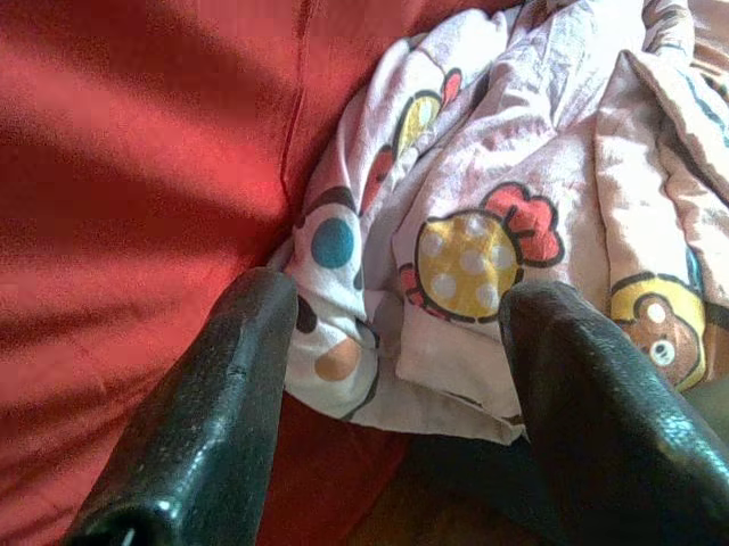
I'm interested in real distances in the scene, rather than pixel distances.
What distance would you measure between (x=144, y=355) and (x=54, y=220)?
87mm

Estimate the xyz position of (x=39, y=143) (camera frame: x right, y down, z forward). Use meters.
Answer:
(-0.079, -0.031, 0.112)

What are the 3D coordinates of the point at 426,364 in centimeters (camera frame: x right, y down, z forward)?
(3.8, 5.6, 28.0)

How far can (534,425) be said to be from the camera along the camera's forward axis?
0.286 feet

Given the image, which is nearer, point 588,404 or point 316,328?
point 588,404

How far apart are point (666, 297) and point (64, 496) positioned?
314mm

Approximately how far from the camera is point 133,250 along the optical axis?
0.17 metres

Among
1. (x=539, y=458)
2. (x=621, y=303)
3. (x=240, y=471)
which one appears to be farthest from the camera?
(x=621, y=303)

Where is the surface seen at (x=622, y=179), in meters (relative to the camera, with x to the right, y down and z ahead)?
(0.151, -0.054, 0.265)

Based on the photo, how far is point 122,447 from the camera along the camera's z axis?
0.188 feet

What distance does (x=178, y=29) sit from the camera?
132 millimetres

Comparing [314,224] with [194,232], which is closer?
[194,232]

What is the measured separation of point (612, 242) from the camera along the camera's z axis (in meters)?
0.25

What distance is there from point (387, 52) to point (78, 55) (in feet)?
0.80

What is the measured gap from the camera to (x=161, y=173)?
0.16 meters

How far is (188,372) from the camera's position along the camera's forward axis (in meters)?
0.06

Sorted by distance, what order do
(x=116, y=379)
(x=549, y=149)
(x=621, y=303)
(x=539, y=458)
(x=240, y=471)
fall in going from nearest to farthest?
(x=240, y=471), (x=539, y=458), (x=116, y=379), (x=621, y=303), (x=549, y=149)

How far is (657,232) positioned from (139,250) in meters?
0.26

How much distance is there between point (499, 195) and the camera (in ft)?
0.91

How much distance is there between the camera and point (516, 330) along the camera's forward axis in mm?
96

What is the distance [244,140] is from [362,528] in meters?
0.55

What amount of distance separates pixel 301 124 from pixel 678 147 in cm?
22.9

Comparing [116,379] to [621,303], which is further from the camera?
[621,303]
